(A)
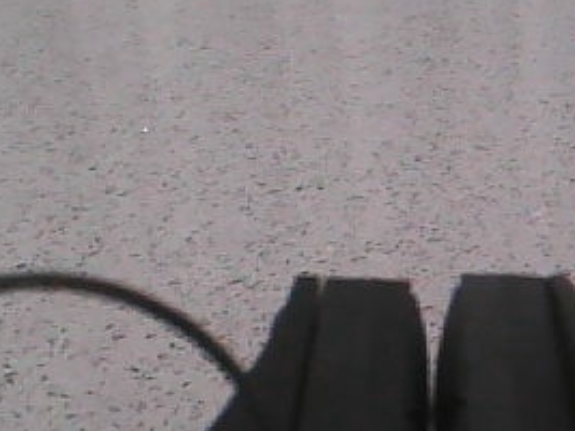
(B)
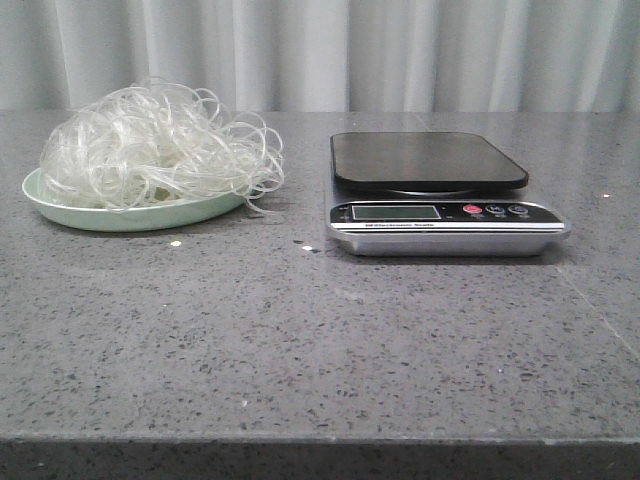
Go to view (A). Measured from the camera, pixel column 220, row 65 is 47.9 centimetres away.
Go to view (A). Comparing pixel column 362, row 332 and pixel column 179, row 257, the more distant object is pixel column 179, row 257.
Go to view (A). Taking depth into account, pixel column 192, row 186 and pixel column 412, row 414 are 28.2 centimetres apart.
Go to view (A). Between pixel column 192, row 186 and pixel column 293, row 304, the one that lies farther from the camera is pixel column 192, row 186.
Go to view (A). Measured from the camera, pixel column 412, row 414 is 9.2 centimetres away.
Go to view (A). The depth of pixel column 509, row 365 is 9.9 centimetres.
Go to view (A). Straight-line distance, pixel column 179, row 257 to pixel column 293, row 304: 22.2 centimetres.
